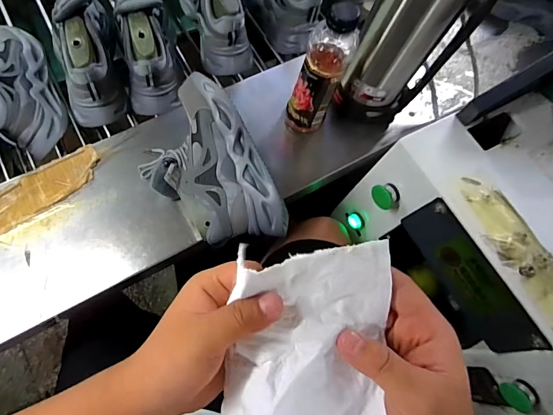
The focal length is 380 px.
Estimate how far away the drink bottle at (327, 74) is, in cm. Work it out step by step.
Opposite edges: (348, 1), (296, 131)
True span across the line of sight ≈ 21.6 cm
Span in the image = √((348 − 296)² + (131 − 1)²) = 140 px
Distance = focal length × true span / span in the image = 380 × 21.6 / 140 = 58.6 cm
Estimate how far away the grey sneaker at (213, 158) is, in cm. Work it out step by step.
Opposite edges: (193, 72), (278, 238)
True span across the line of sight ≈ 28.5 cm
Span in the image = √((278 − 193)² + (238 − 72)²) = 186 px
Distance = focal length × true span / span in the image = 380 × 28.5 / 186 = 58.2 cm
